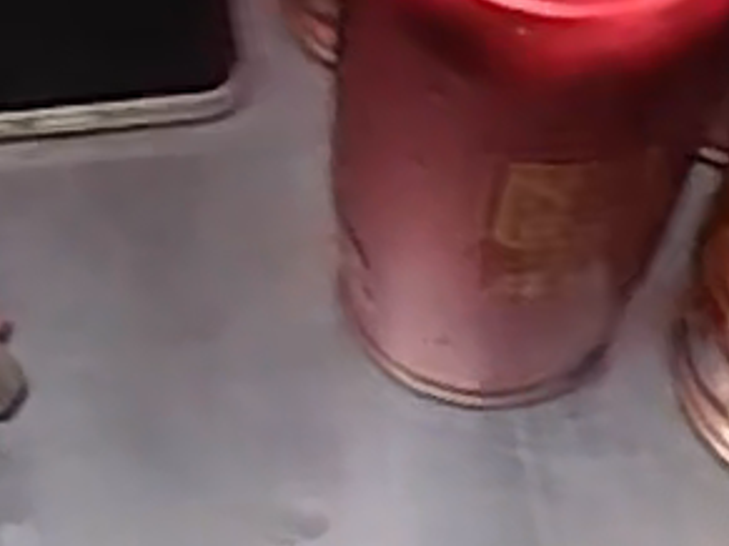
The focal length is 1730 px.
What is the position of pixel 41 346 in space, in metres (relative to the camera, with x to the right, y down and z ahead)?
(-0.084, 0.019, 0.452)

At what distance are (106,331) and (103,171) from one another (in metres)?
0.055

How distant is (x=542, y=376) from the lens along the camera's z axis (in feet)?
1.441

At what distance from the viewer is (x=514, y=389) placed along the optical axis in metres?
0.442

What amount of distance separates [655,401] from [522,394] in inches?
1.51

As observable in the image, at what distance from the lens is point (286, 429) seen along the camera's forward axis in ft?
1.461

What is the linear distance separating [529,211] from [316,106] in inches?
5.76

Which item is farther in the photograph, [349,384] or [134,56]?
[134,56]

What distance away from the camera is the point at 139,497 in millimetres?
437

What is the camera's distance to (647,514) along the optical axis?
0.442 meters

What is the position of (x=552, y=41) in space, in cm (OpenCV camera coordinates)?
(3.5, -4.3, 31.7)

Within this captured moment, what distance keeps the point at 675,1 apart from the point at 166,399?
0.190 m

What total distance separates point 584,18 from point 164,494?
7.28 inches

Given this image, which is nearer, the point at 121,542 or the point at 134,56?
the point at 121,542

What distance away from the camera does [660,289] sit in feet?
1.471

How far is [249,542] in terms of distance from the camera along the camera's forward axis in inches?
17.02

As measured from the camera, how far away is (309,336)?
1.502 feet

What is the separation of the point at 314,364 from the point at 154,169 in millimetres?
78

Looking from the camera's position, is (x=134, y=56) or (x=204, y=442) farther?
(x=134, y=56)

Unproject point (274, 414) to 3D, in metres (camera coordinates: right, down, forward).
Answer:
(-0.023, 0.036, 0.447)

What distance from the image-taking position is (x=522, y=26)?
1.038ft
